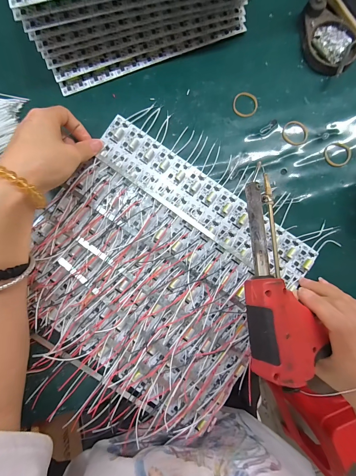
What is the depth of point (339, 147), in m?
0.282
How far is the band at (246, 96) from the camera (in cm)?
28.9
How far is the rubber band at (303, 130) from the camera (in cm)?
28.5
